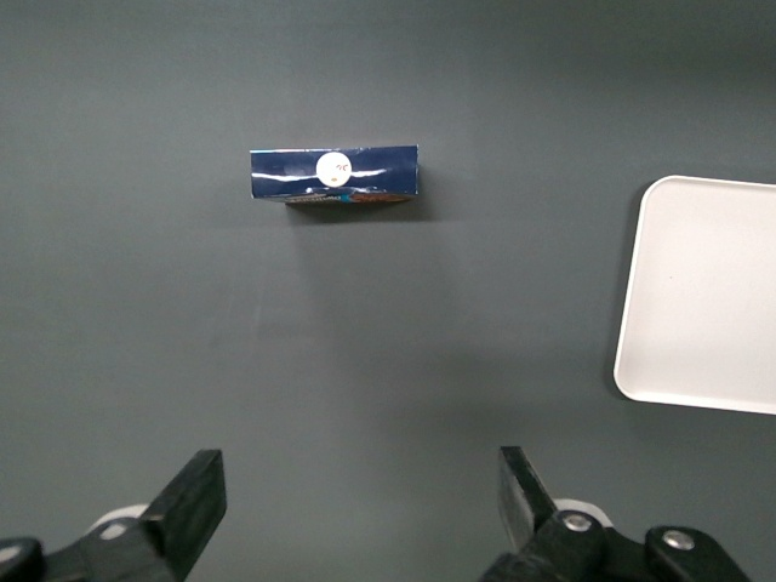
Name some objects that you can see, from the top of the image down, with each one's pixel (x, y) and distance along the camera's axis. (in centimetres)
dark blue box: [377, 173]; 41.9 cm
white plastic tray: [699, 325]; 55.4 cm

